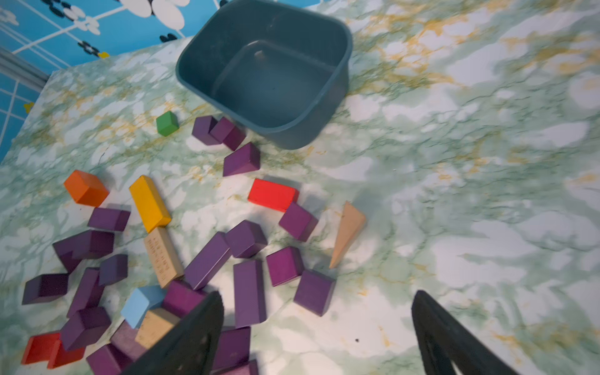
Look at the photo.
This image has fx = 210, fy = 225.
**Question:** Would a move to the left bring the gripper in line with the purple bar at (248, 287)? Return a boolean.
**Answer:** true

**Question:** Does the ray from the fingers go within 0.8 in of the small purple cube at (298, 222)? Return a boolean.
**Answer:** false

**Question:** Checking alignment with the tan block at (163, 257): does the arm go left or right?
**Answer:** Hmm, left.

**Question:** Would a 3 in advance of the TCP along its approach vector fall short of the small purple cube at (298, 222)? Return a boolean.
**Answer:** true

**Question:** How far in front of the end effector tip, along its axis, is the purple bar at (248, 287)?
**Answer:** 3.8 in or so.

**Question:** how much further does the gripper need to advance to be level with the tan block at (163, 257)
**Answer:** Around 5.4 in to go.

